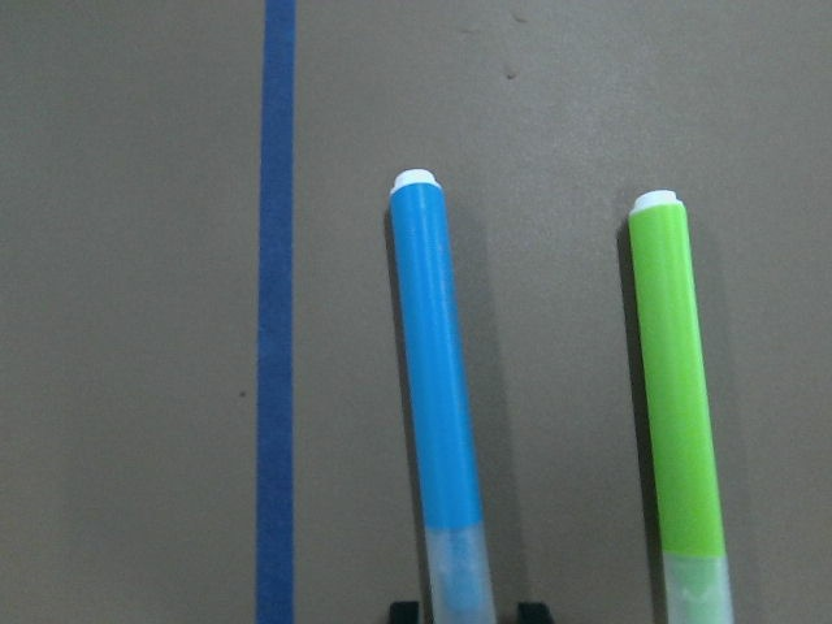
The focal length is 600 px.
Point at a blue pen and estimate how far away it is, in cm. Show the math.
Pixel: (451, 507)
Edge pixels: (411, 401), (465, 395)
Size in pixels = √((465 − 411)² + (401 − 395)²) = 54 px
Real size ≈ 1.4 cm
Depth = focal length × real size ÷ size in pixels = 600 × 1.4 ÷ 54 = 15.6 cm
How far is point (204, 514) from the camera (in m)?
0.162
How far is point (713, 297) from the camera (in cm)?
17.3
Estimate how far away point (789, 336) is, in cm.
17.0
